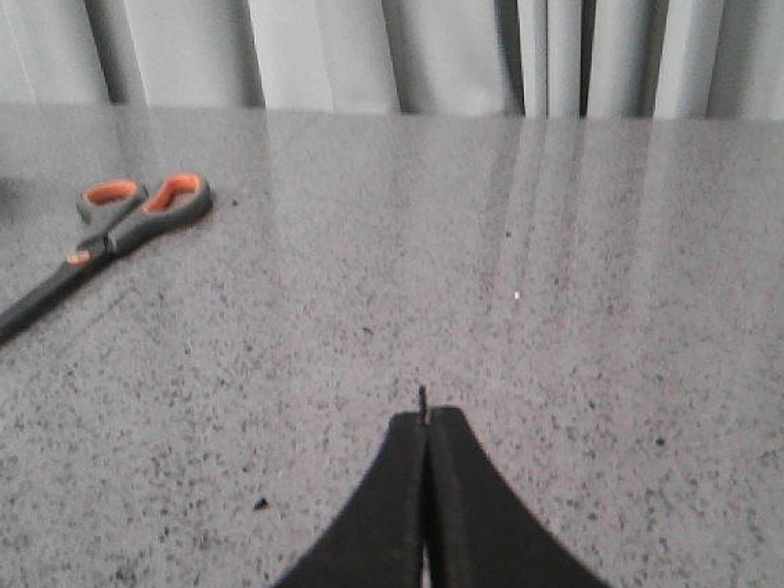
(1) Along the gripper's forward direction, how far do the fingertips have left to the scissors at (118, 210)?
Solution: Projected onto the approach axis, the distance from the fingertips to the scissors at (118, 210) comes to 282 mm.
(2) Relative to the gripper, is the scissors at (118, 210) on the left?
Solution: yes
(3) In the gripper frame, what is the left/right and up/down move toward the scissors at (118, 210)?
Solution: Aligning the claw with the scissors at (118, 210) in the gripper frame takes 176 mm to the left and 31 mm down.
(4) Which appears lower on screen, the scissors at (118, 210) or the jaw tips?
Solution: In the picture, the jaw tips appear lower than the scissors at (118, 210).
